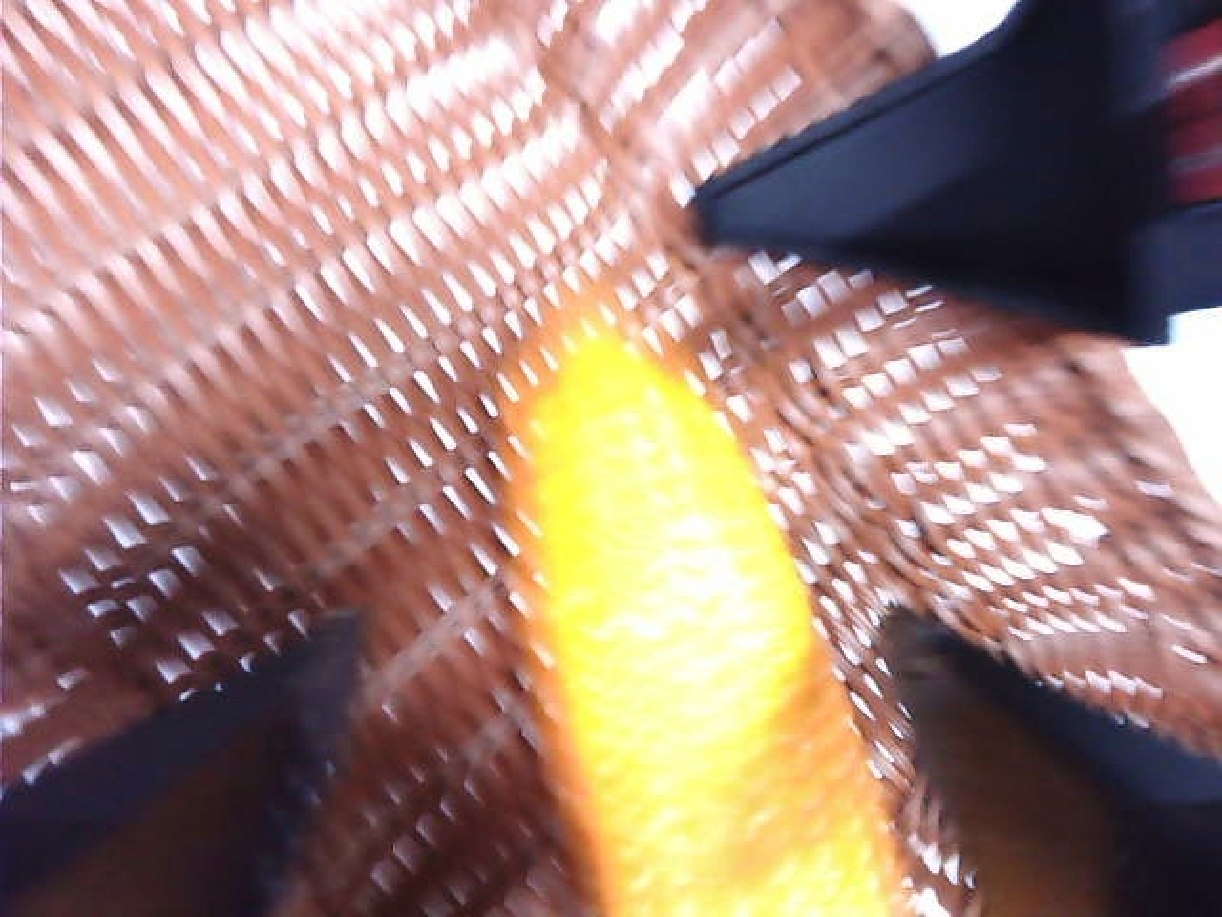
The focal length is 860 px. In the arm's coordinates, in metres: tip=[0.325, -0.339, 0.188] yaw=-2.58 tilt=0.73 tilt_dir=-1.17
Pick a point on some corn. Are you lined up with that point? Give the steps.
Corn: pixel (688, 652)
Spot straight below the gripper: (625, 635)
Offset right in the image ≈ 0.003 m
Offset up in the image ≈ -0.007 m
Image right, in the arm's axes = (cos(yaw), sin(yaw)) = (cos(-2.58), sin(-2.58)) = (-0.846, -0.533)
Image up, in the arm's axes = (-sin(yaw), cos(yaw)) = (0.533, -0.846)
Move = offset right × image right + offset up × image up = 0.003 × (-0.846, -0.533) + (-0.007) × (0.533, -0.846) = (-0.006, 0.004) m
New position = tip + move = (0.325, -0.339) + (-0.006, 0.004) = (0.319, -0.335) m
Distance to move = √((-0.006)² + 0.004²) = 0.007 m
Lined up (within 0.02 m)? 0.007 < 0.02, so yes
